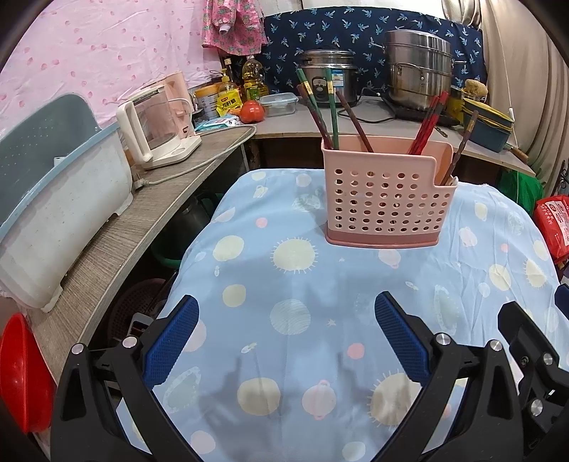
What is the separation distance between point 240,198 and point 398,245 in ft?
0.97

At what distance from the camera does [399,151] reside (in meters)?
0.26

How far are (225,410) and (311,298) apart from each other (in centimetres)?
17.0

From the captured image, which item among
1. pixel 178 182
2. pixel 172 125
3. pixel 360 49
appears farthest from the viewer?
pixel 360 49

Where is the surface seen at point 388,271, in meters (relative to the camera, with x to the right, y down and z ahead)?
(0.140, 0.054, 0.268)

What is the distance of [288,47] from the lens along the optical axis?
83.6cm

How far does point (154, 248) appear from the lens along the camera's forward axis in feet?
2.00

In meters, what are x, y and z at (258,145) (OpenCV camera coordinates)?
(-0.102, -0.324, 0.788)

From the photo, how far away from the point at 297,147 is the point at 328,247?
54.6 centimetres

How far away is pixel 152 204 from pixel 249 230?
204 mm

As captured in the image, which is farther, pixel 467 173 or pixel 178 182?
pixel 467 173

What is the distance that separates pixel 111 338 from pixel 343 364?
1.943 ft

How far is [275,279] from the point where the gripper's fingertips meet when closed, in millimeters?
160

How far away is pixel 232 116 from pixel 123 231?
606mm

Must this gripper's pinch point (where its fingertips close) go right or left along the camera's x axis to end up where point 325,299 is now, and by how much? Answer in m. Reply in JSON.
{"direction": "right", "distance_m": 0.050}

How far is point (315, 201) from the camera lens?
397 mm

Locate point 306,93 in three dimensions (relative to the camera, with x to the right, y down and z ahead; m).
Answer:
(0.027, -0.171, 0.235)

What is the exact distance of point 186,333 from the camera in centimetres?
9.0

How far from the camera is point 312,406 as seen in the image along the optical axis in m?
0.17

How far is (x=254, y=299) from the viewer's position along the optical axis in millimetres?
269

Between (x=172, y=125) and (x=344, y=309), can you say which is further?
(x=172, y=125)

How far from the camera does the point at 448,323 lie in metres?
0.19

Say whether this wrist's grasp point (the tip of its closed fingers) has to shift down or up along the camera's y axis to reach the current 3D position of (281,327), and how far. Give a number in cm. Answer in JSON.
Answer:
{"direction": "down", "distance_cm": 7.8}

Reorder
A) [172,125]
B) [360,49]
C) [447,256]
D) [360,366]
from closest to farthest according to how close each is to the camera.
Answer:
[360,366], [447,256], [172,125], [360,49]

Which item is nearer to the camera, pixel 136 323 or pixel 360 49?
pixel 136 323

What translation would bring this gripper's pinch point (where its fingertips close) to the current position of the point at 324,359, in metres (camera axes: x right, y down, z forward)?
(0.043, 0.103, 0.072)

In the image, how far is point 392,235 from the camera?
28.4 centimetres
